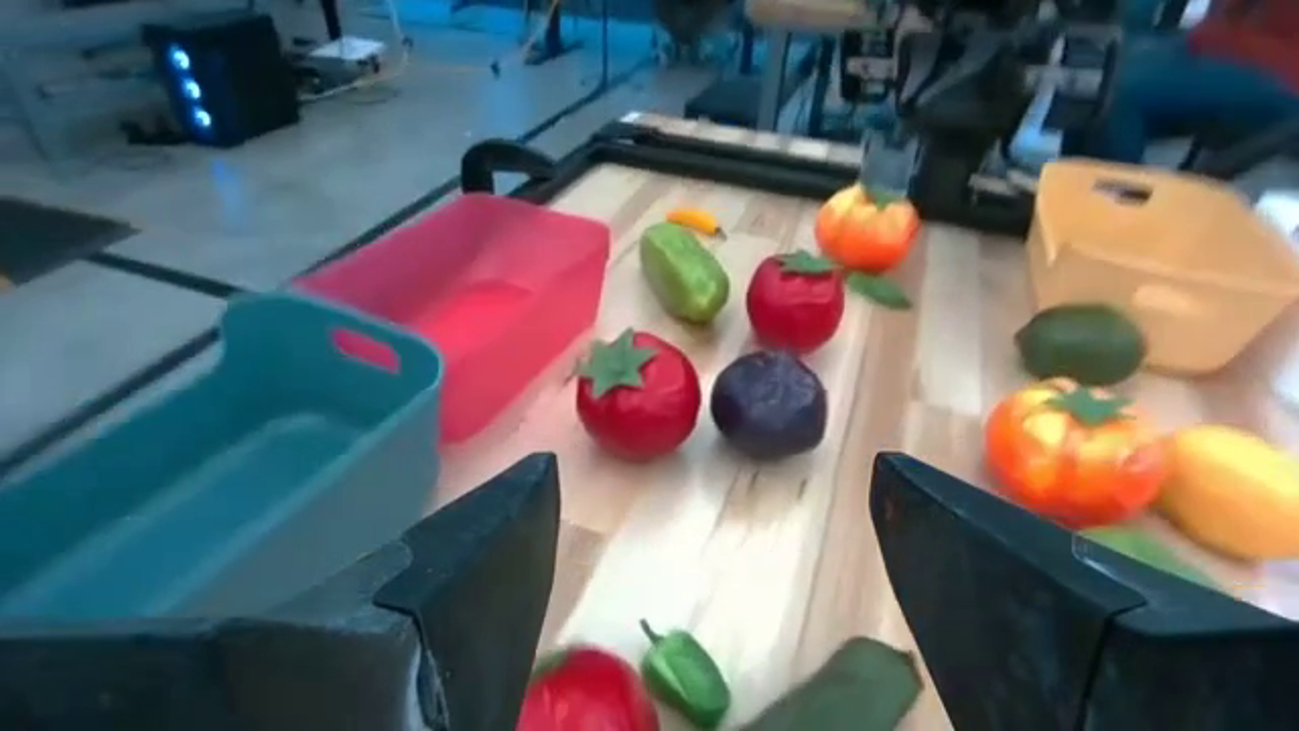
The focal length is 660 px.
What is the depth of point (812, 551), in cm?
32.7
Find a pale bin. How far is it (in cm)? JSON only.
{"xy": [1151, 244], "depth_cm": 56.8}
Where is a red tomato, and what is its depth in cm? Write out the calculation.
Pixel: (638, 384)
Edges: (583, 369), (693, 424)
Apparent size = √((693 − 583)² + (424 − 369)²) = 123 px
Physical size ≈ 6.5 cm
Depth = focal length × physical size / apparent size = 660 × 6.5 / 123 = 34.9 cm
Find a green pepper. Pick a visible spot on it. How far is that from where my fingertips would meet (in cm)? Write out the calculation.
Where the fingertips would meet: pixel (717, 487), depth ≈ 11.0 cm
Green pepper: pixel (682, 271), depth ≈ 46.5 cm
Ahead = object depth − fingertip depth = 46.5 − 11.0 = 35.5 cm
Right of the fingertips ≈ 0.9 cm
Down from the fingertips ≈ -9.1 cm
Straight-line distance = √(ahead² + right² + down²) = √(35.5² + 0.9² + (-9.1)²) = 36.7 cm
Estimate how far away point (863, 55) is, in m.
0.49
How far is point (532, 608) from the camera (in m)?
0.09
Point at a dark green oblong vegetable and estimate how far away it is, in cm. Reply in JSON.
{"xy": [1080, 342], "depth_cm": 42.3}
